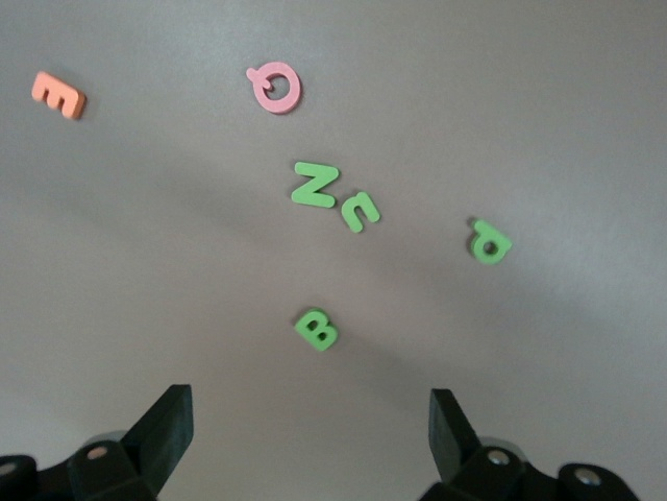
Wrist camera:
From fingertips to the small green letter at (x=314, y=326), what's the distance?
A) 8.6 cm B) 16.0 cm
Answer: B
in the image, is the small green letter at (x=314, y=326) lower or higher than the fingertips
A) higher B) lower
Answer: A
